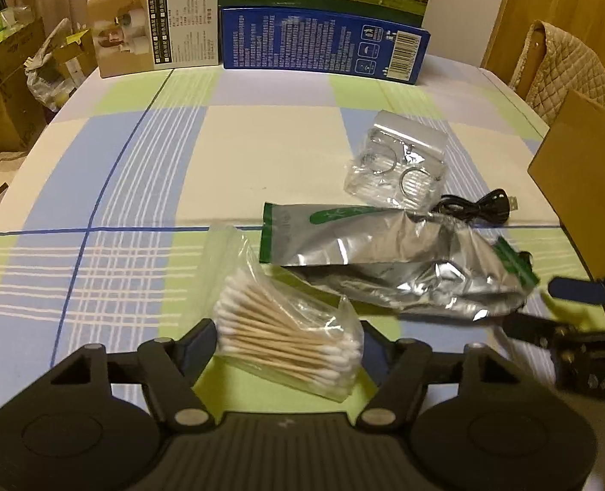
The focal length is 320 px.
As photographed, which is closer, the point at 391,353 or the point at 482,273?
the point at 391,353

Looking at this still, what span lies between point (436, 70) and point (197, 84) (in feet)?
1.340

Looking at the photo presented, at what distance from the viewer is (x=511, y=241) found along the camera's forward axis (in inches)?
9.69

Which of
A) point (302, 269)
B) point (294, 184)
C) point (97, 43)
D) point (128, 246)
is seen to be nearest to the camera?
point (302, 269)

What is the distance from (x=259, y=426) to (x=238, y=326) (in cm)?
9.5

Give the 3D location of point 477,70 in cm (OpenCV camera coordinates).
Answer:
(38.5, -37.9, 54.2)

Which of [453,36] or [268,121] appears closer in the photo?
[268,121]

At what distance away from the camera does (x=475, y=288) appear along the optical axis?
0.180m

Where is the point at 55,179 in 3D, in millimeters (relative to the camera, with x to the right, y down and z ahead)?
(-230, -64, 229)

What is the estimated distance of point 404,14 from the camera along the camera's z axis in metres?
0.325

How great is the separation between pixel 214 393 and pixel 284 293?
0.066 meters

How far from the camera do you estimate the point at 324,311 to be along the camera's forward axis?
153 millimetres

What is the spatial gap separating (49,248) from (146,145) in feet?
0.432

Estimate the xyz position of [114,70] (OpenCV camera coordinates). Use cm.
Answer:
(-26.1, -24.9, 34.3)

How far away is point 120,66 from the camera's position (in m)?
0.342

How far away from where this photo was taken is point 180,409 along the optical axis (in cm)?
6.1

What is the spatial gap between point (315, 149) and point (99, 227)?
7.69 inches

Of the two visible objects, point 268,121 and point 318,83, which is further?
point 318,83

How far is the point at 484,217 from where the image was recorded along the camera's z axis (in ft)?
0.809

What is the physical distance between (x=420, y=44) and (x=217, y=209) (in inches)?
14.19

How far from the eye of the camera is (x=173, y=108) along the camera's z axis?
30.6 cm

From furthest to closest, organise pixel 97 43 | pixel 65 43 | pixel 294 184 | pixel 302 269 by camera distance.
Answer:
pixel 65 43
pixel 97 43
pixel 294 184
pixel 302 269

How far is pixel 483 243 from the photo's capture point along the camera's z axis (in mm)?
183
